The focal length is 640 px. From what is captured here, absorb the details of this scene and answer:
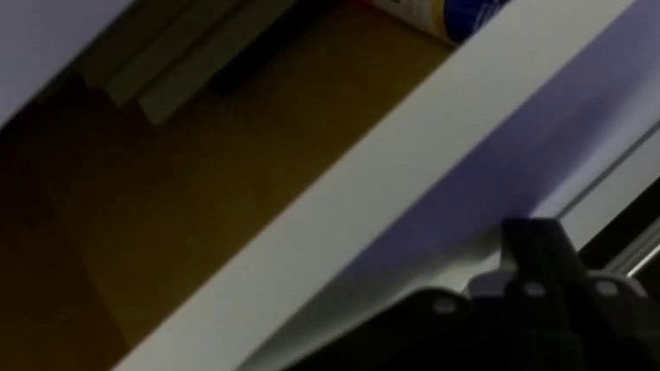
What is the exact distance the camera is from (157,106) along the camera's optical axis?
0.857 ft

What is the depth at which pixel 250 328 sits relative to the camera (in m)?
0.123

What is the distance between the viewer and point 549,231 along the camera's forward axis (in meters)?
0.152

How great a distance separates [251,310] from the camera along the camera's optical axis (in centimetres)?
12.3

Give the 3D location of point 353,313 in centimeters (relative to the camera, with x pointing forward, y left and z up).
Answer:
(13.9, -0.5, -2.8)

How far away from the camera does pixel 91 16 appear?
0.151 metres

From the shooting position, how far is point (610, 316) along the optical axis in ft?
0.365

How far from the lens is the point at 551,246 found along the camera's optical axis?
0.143 m

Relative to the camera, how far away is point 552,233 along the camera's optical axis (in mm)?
150

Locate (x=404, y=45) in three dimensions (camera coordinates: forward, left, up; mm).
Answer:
(234, -28, 51)
